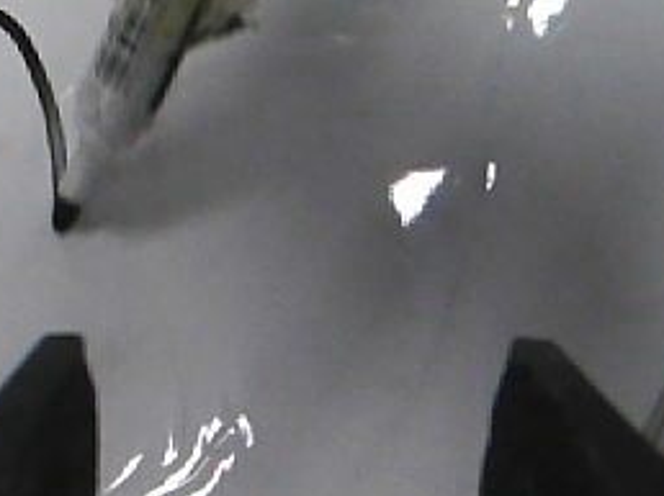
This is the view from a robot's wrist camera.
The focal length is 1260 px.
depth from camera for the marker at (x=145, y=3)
The depth is 0.206 meters.
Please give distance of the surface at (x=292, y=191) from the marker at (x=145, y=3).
They're about 0.056 meters apart.
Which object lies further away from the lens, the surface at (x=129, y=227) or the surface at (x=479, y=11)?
the surface at (x=479, y=11)
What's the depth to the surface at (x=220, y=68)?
It's about 0.252 meters away.
